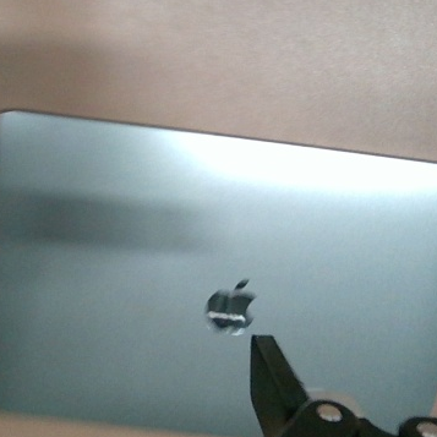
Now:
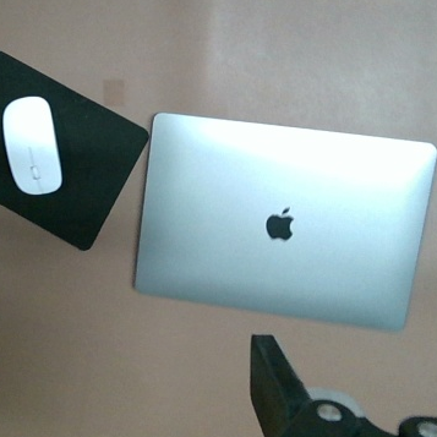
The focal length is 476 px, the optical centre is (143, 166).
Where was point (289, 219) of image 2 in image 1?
[247, 298]
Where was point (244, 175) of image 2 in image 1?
[169, 224]
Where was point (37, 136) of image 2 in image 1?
out of view
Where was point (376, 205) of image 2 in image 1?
[394, 272]
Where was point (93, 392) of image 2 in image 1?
out of view
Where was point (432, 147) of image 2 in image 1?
out of view
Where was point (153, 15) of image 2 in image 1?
out of view
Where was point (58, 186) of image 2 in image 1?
out of view
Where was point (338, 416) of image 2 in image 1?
on the gripper
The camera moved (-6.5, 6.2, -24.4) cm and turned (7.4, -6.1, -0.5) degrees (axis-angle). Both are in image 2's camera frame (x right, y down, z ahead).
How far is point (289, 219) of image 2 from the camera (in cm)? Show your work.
In image 1: (247, 298)
Lens distortion: small
Without the rotation = (247, 298) rotated by (-7.4, 6.1, 0.5) degrees = (306, 374)
Disparity in y = 374 - 219 = 155 px
Pixels from centre = 374 - 166 = 208 px
Depth = (focal length × move down - pixels from centre × move ahead) / disparity = (476 × 6.2 - 208 × (-24.4)) / 155 = (2951.2 - (-5075.2)) / 155 = 8026.4 / 155 = 51.8 cm
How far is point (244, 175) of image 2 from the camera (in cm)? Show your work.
In image 1: (169, 224)
Lens distortion: small
Without the rotation = (169, 224) rotated by (-7.4, 6.1, 0.5) degrees = (221, 289)
Disparity in y = 289 - 175 = 114 px
Pixels from centre = 289 - 166 = 123 px
Depth = (focal length × move down - pixels from centre × move ahead) / disparity = (476 × 6.2 - 123 × (-24.4)) / 114 = (2951.2 - (-3001.2)) / 114 = 5952.4 / 114 = 52.2 cm
